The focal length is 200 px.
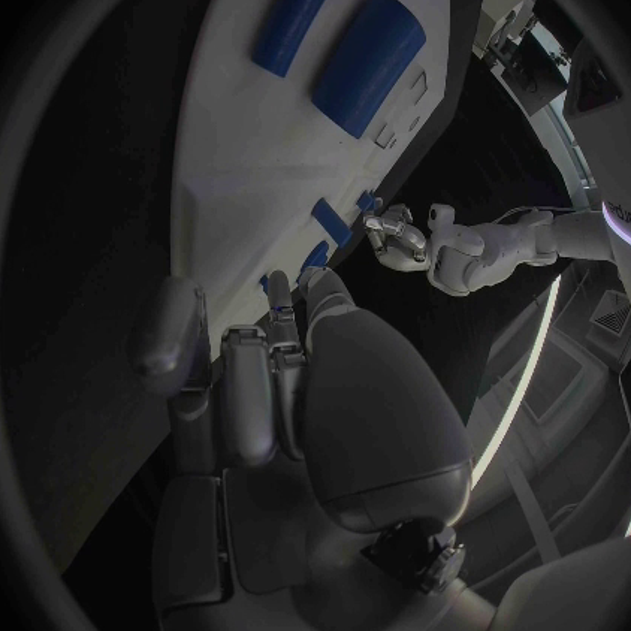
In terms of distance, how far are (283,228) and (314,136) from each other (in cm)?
6.2

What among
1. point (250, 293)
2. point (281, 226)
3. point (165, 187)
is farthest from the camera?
point (250, 293)

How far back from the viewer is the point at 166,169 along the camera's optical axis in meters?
0.067

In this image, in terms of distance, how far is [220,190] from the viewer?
0.260 ft

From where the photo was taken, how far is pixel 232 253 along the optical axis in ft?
0.393

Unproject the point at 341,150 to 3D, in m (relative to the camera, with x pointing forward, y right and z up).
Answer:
(0.163, 0.023, 0.123)

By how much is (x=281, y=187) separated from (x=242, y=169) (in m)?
0.028

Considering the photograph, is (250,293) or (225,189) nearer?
(225,189)

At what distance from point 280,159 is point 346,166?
109mm

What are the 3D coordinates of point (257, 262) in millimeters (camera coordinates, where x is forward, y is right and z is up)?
(160, -47, 35)

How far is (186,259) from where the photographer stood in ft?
0.305

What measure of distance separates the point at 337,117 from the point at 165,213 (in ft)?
0.308

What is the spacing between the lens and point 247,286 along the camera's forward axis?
17.4 cm

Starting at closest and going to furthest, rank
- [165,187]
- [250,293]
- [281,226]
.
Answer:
1. [165,187]
2. [281,226]
3. [250,293]

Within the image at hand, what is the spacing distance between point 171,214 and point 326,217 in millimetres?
128

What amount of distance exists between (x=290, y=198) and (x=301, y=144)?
0.103 feet

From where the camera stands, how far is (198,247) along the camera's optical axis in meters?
0.089

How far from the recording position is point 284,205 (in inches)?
5.32

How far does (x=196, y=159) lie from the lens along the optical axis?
69 millimetres

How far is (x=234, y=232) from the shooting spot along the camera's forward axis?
107 mm

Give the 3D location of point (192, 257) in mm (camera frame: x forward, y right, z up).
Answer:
(90, -62, 24)

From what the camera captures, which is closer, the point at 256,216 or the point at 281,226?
the point at 256,216
